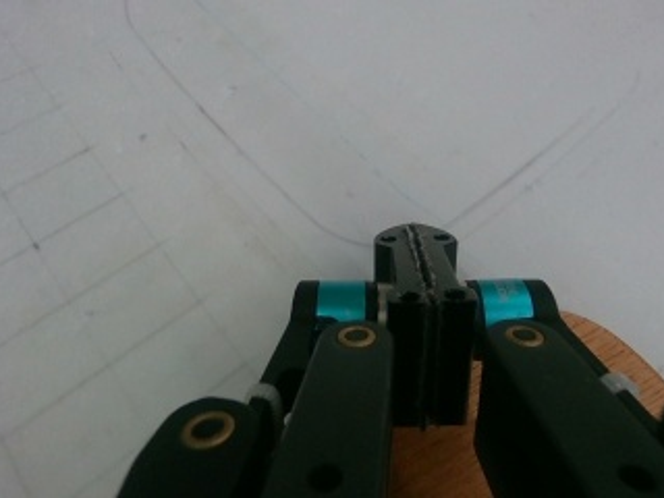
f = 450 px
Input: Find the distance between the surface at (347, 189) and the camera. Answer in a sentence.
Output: From the lens, the surface at (347, 189) is about 12.4 centimetres away.
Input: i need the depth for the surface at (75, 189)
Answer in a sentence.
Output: The distance from the camera to the surface at (75, 189) is 12.5 centimetres.
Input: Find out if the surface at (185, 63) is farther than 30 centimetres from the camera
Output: no
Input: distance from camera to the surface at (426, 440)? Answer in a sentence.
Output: The distance from the camera to the surface at (426, 440) is 8.1 centimetres.
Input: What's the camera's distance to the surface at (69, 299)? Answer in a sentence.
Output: The z-distance from the camera to the surface at (69, 299) is 11.2 centimetres.
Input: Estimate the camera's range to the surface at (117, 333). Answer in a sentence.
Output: The distance between the lens and the surface at (117, 333) is 10.8 centimetres.
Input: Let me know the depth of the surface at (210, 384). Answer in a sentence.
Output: The camera's distance to the surface at (210, 384) comes out to 10.2 centimetres.
